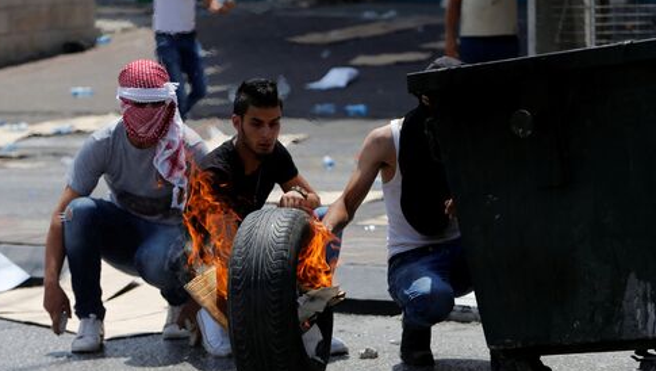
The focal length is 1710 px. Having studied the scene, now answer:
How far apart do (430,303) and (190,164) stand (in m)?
1.18

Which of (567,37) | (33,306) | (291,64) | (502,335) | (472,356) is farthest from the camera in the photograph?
(291,64)

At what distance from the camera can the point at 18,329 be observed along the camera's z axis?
275 inches

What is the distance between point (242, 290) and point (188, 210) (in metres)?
0.88

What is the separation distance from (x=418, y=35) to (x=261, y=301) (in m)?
10.8

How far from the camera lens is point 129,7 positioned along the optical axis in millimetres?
19544

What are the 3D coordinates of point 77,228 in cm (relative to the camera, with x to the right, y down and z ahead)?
(-94, 16, 641)

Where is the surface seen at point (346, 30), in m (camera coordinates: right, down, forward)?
(0.18, -1.48, 16.39)

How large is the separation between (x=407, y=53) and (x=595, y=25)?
412 cm

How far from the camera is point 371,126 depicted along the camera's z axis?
1240 centimetres

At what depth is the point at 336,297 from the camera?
5.68 m

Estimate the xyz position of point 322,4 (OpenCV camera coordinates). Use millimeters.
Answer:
(-59, -1963, 18652)

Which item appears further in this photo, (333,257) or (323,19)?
(323,19)

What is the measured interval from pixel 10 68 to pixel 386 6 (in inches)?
163

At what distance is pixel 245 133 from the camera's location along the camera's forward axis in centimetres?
614

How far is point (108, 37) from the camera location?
56.6 feet

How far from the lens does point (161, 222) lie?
661cm

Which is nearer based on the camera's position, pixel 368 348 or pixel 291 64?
pixel 368 348

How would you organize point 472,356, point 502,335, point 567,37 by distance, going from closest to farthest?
point 502,335 < point 472,356 < point 567,37

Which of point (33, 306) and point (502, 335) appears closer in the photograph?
point (502, 335)

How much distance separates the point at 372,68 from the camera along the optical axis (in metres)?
14.8

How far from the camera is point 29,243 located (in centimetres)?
843

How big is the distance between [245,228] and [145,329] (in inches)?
55.3
